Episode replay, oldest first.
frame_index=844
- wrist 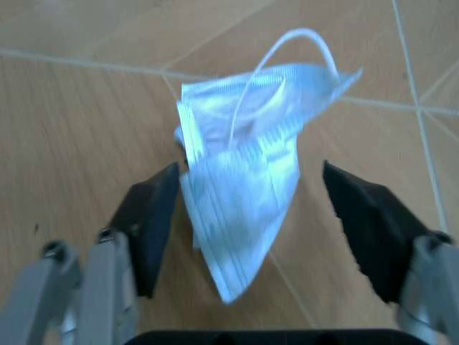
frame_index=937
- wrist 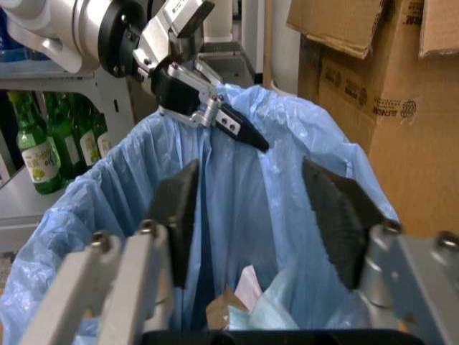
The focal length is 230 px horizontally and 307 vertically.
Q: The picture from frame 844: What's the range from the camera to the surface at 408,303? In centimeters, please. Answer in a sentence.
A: That's 7.5 centimeters.
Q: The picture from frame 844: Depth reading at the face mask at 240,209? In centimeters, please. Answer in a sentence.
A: The camera is 12.2 centimeters from the face mask at 240,209.
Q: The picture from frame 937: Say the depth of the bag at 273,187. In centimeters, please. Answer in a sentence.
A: I'd say 26.3 centimeters.
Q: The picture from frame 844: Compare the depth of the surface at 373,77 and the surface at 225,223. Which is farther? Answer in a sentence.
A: I'd go with the surface at 373,77.
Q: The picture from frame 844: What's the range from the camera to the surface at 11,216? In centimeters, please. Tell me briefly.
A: 15.3 centimeters.
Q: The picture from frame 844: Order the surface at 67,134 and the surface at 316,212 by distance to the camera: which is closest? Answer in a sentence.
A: The surface at 316,212 is closer to the camera.
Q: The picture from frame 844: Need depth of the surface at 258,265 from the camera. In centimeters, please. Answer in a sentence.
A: The surface at 258,265 sits about 12.7 centimeters away.
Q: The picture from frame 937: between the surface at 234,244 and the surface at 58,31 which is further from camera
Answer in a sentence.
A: The farther one is the surface at 234,244.
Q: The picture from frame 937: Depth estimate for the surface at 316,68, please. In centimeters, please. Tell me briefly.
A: 66.0 centimeters.
